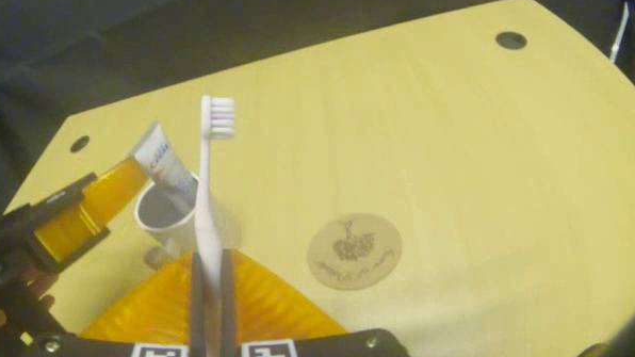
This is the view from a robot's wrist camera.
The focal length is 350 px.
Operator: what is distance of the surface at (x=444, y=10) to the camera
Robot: 55.1 centimetres
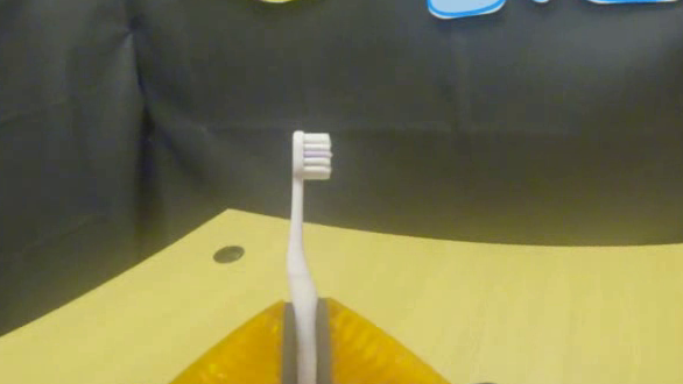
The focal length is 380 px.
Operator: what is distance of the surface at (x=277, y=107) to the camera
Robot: 68.5 centimetres
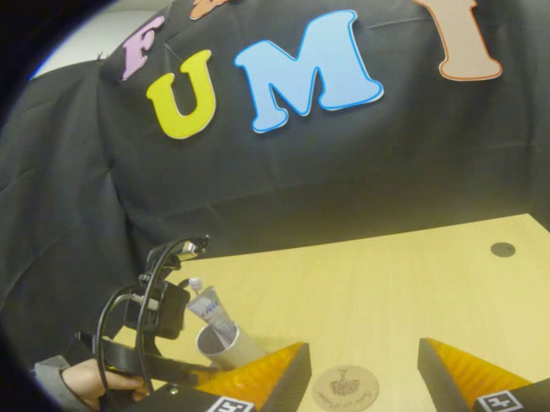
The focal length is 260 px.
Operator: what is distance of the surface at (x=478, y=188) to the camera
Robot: 45.0 centimetres
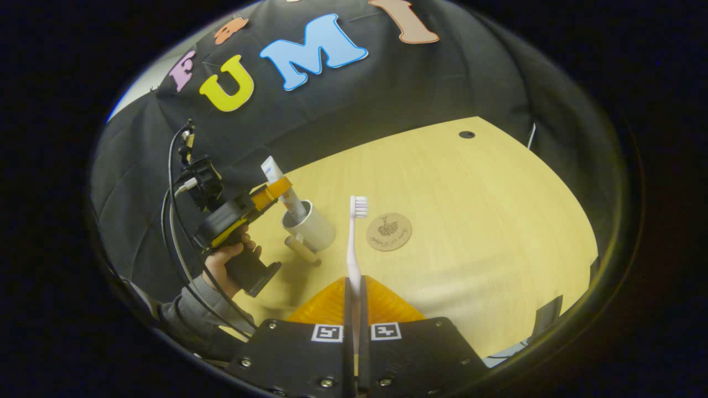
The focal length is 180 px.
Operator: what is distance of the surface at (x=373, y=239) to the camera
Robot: 35.7 centimetres
